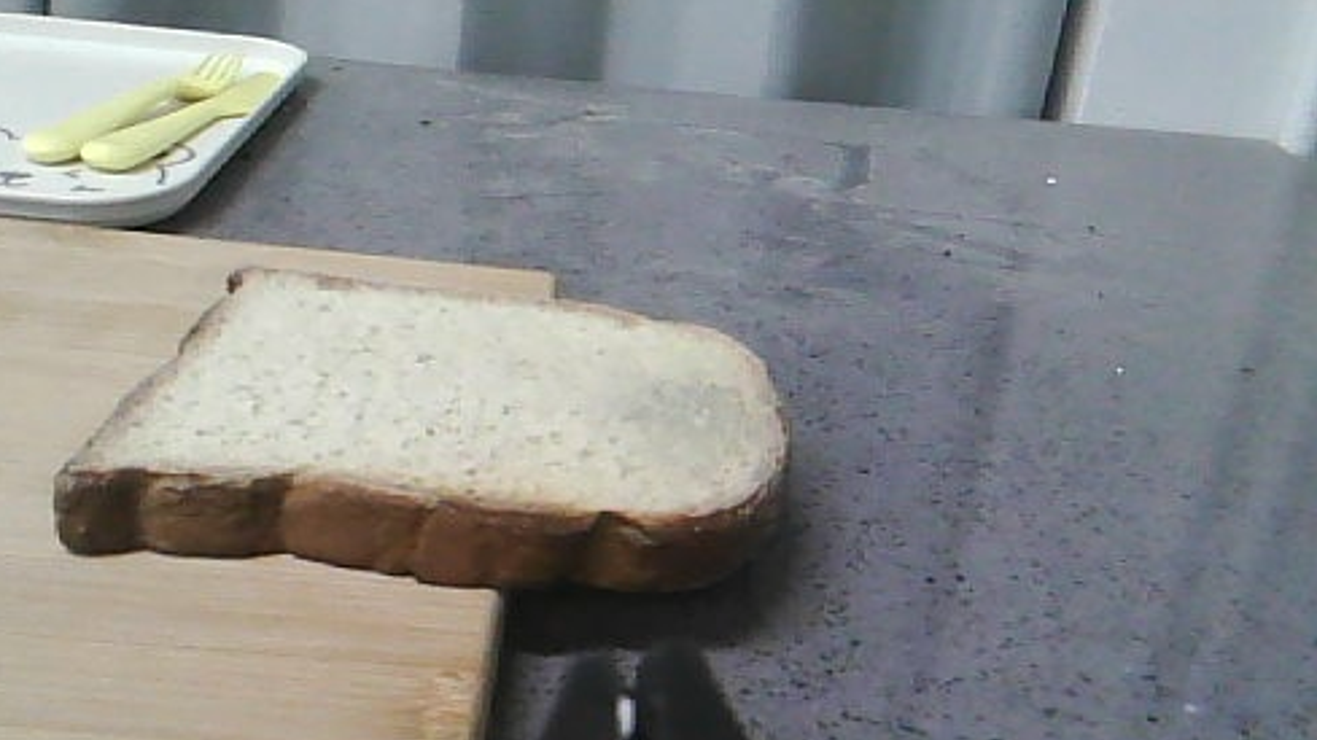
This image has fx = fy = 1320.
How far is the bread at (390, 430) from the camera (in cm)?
27.0
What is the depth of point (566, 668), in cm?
26.2
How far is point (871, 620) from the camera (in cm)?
28.3
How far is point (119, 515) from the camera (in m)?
0.247
